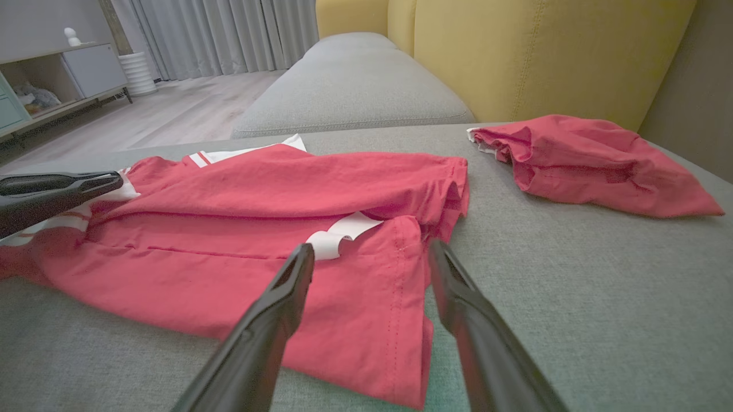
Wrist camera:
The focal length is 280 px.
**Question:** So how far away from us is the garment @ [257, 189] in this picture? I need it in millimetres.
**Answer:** 229 mm.

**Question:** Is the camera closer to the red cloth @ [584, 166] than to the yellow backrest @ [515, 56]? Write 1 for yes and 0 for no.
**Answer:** 1

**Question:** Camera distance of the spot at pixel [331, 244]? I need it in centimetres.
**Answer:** 17.9 cm.

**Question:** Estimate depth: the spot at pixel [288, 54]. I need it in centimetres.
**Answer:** 307.6 cm.

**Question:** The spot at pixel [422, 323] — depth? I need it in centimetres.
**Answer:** 14.2 cm.

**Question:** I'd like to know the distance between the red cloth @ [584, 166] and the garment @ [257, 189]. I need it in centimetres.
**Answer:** 26.0 cm.

